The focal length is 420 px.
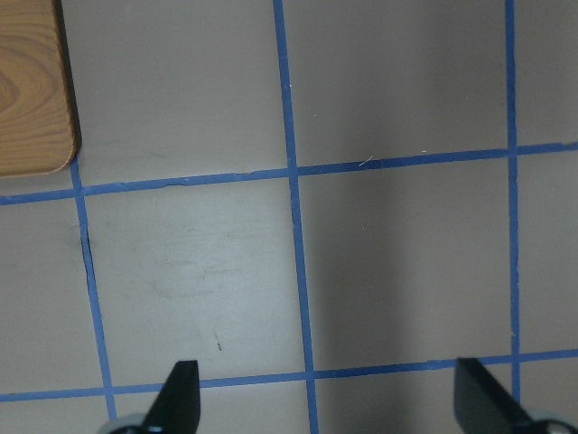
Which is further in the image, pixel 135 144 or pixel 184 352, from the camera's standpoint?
pixel 184 352

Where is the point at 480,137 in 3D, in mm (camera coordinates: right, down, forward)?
(205, -85, 455)

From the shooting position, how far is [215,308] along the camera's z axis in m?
0.48

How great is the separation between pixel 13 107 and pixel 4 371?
310 millimetres

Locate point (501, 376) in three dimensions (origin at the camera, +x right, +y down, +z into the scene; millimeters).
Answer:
(245, 188, 489)

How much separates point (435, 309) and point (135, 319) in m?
0.35

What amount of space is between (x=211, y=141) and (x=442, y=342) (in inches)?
13.73

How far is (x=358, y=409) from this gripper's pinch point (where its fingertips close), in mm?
383

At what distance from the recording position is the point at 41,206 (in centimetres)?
47.1

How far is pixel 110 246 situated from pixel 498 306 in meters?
0.45

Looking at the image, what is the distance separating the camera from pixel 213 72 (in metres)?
0.45

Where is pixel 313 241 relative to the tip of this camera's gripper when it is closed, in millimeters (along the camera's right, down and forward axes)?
(12, -30, 312)

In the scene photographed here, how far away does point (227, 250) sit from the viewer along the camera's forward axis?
0.47m

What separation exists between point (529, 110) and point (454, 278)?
19.9 centimetres

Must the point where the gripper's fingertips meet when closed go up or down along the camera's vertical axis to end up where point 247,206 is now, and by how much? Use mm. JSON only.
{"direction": "up", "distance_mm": 69}

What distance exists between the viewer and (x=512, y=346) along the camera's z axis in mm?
484

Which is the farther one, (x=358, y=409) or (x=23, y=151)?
(x=358, y=409)

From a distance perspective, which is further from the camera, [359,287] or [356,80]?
[359,287]

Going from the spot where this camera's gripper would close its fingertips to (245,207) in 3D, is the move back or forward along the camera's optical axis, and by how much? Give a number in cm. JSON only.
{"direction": "forward", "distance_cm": 30.8}

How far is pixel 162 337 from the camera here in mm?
489

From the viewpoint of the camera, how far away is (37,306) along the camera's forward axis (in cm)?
48.6

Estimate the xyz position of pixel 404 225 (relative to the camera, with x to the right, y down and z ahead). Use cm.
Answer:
(12.5, 1.0, 46.8)

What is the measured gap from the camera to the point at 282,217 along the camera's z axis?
0.47 m

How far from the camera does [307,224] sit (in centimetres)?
47.0

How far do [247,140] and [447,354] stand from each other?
337mm
